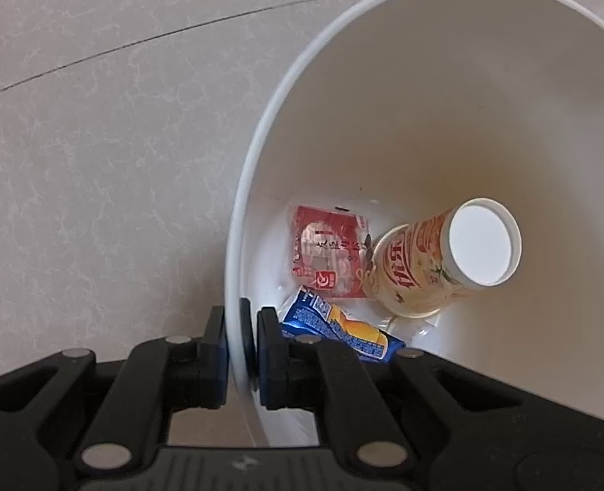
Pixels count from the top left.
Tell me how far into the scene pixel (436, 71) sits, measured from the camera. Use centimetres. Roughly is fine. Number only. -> 20
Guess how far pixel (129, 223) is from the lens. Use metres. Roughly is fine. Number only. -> 0.36
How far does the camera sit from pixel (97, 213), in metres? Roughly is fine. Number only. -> 0.35
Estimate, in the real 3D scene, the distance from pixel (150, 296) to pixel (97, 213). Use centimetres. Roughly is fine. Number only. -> 8
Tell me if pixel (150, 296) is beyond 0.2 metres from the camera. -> yes
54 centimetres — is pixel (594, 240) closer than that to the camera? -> yes
